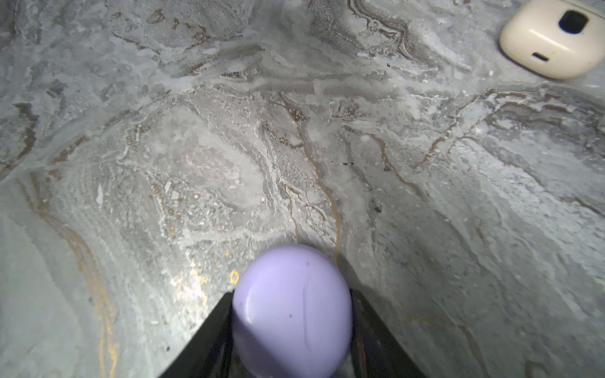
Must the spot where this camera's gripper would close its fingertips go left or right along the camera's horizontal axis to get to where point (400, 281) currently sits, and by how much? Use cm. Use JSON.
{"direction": "right", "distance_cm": 5.3}

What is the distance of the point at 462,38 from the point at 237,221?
19.5 centimetres

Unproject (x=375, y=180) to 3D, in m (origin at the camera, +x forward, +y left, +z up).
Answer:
(0.118, -0.047, 0.001)

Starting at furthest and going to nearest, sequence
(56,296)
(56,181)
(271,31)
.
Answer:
(271,31)
(56,181)
(56,296)

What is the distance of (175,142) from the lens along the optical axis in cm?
13.0

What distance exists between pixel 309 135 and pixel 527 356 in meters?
0.138

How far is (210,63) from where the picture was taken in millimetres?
150

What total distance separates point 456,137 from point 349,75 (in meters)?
0.075

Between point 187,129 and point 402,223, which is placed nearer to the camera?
point 402,223

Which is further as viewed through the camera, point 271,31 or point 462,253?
point 271,31

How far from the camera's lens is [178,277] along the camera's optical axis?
0.104 meters

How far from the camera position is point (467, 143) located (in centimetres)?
12.4

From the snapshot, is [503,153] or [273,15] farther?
[273,15]

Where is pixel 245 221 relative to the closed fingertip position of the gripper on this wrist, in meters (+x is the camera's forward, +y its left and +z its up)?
(0.018, 0.024, 0.031)

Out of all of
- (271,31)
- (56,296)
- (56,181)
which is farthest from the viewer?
(271,31)

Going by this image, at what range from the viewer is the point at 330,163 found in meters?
0.122

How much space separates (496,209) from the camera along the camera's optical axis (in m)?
0.111

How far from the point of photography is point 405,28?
0.156m

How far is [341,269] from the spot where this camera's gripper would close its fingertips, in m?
0.029

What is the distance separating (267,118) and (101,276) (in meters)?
0.118

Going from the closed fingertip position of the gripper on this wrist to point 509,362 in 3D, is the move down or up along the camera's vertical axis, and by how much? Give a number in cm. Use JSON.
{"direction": "down", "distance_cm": 2.1}

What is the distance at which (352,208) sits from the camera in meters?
0.113

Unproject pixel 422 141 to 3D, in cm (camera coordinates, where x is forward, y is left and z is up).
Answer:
(12.6, -7.8, 2.4)

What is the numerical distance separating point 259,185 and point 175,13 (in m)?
0.156

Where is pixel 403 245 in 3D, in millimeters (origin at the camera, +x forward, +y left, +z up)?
(106, -56, -29)

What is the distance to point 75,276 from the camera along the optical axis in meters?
0.106

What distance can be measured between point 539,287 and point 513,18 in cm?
15.5
